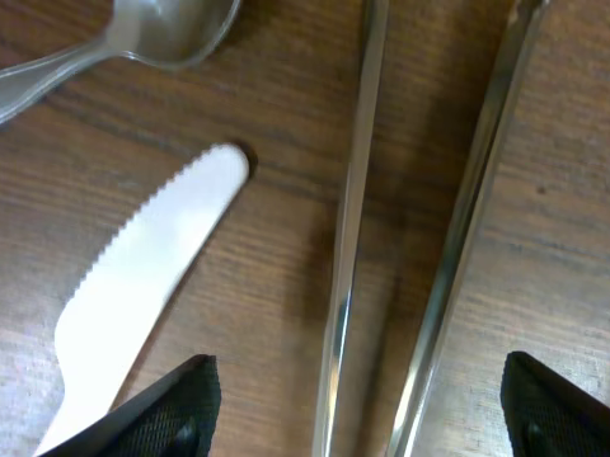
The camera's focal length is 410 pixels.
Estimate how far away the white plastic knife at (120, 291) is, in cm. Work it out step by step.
Physical span ≈ 2.1 cm
Opposite edges: (88, 273), (158, 314)
Span in pixels = √((158 − 88)² + (314 − 273)²) = 81 px
Distance = focal length × physical span / span in pixels = 410 × 2.1 / 81 = 10.6 cm
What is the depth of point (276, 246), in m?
0.110
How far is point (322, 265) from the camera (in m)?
0.112
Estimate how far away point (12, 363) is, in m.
0.115
